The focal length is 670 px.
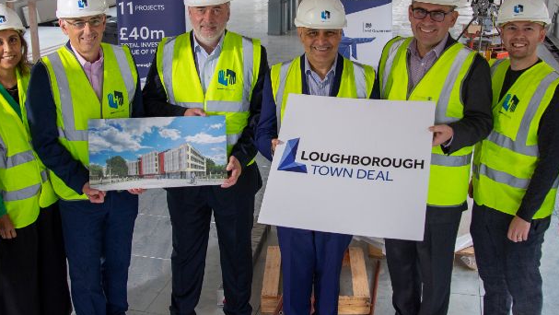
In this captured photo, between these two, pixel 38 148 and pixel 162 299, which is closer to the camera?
pixel 38 148

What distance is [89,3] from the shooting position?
292 centimetres

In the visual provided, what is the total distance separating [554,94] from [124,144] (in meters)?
1.85

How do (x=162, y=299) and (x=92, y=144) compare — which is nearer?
(x=92, y=144)

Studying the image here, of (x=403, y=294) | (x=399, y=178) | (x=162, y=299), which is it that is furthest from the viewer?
(x=162, y=299)

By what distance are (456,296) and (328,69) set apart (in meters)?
1.79

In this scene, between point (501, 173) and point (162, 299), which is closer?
point (501, 173)

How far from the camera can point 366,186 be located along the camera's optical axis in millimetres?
2902

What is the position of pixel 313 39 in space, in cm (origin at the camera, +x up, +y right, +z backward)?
(52, 15, -295)

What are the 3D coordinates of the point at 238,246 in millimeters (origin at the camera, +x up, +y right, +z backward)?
(-455, -213, -3427)

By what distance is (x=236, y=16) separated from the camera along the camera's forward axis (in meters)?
17.6

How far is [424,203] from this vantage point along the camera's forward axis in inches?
112

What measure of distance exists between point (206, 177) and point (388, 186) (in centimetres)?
82

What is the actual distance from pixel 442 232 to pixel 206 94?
50.3 inches

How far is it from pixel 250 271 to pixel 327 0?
1.46 metres

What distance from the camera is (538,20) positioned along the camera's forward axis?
288cm

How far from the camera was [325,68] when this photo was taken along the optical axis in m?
3.05

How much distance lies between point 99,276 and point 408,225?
4.96 feet

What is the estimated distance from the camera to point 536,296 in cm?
309

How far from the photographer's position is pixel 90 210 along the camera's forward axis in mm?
3100

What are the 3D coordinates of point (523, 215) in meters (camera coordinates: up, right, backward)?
(-0.25, 1.05, -2.89)

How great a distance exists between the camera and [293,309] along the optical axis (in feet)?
10.7

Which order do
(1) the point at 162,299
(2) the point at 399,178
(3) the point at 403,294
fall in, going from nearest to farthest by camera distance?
(2) the point at 399,178
(3) the point at 403,294
(1) the point at 162,299
